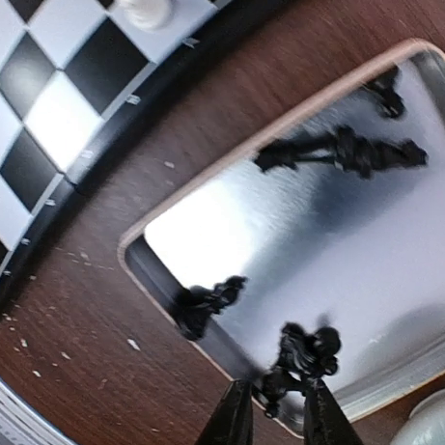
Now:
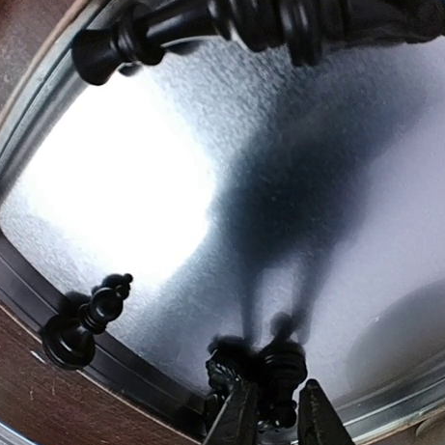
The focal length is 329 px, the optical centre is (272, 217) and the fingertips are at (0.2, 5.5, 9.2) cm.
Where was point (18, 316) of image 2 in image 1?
[160, 302]
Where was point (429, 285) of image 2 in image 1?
[417, 304]
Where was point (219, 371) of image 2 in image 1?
[289, 341]
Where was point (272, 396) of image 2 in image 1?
[322, 358]
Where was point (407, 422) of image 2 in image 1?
[404, 393]
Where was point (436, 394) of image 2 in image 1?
[423, 374]
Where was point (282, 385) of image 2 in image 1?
[326, 353]
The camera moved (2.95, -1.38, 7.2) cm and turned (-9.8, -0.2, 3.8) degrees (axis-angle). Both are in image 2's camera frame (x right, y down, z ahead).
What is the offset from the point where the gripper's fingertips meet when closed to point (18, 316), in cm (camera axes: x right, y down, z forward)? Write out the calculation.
Match in image 1: (160, 302)
Lens distortion: too large to triangulate
Estimated depth: about 8.0 cm
Right of the camera: about -8.1 cm
Down from the camera: about 3.2 cm
From the fingertips = (right, down, depth) - fingertips = (-8.1, 3.2, 8.0) - (0.2, 5.5, 9.2) = (-8.3, -2.3, -1.2) cm
If I closed now, would that point be between the fingertips? no
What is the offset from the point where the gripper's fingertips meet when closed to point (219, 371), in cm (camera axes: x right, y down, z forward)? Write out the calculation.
Match in image 1: (289, 341)
Lens distortion: large, but it mostly cancels out here
With the camera's turn undone = (289, 341) rotated by (9.8, 0.2, -3.8) degrees = (295, 279)
Shift in y = 279 - 371 = -92 px
Pixels from centre = 279 - 217 = 62 px
Depth = (focal length * move down - pixels from centre * move ahead) / shift = (329 * (-1.38) - 62 * 7.2) / (-92) = (-454.02 - 446.4) / (-92) = -900.42 / (-92) = 9.8 cm
Right of the camera: about -1.7 cm
Down from the camera: about 5.0 cm
From the fingertips = (right, down, depth) - fingertips = (-1.7, 5.0, 9.8) - (0.2, 5.5, 9.2) = (-1.9, -0.5, 0.6) cm
If I closed now, would that point be between the fingertips? maybe
